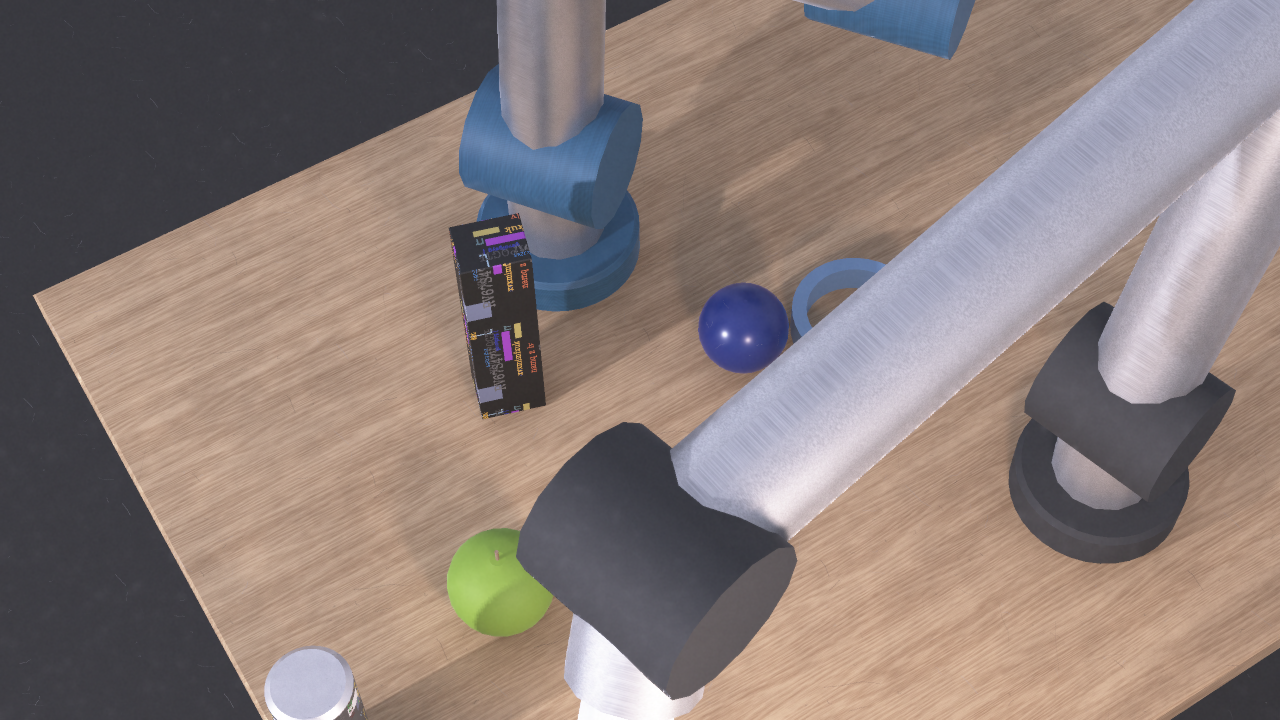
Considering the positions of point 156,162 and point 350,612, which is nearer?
point 350,612

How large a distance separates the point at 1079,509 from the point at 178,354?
0.669 meters

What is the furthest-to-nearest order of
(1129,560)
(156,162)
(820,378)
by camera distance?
(156,162) > (1129,560) > (820,378)

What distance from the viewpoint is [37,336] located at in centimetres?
248.1

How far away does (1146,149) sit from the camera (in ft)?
2.933

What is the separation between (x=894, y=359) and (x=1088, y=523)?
44.0 centimetres

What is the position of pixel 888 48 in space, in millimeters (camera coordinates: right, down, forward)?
(210, -263, 1546)

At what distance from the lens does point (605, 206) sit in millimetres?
1321

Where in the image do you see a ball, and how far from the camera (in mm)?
(743,328), 1315 mm

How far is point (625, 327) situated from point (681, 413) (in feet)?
0.287

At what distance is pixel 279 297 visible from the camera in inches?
55.44

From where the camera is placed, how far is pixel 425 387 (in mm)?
1361

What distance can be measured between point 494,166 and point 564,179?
0.177ft

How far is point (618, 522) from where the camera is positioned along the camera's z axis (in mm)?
847

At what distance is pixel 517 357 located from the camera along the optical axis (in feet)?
4.232

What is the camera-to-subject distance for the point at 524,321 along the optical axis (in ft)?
4.122

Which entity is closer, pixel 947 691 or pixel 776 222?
pixel 947 691

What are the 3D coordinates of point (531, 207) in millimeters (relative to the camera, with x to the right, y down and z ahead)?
(-78, -110, 1323)
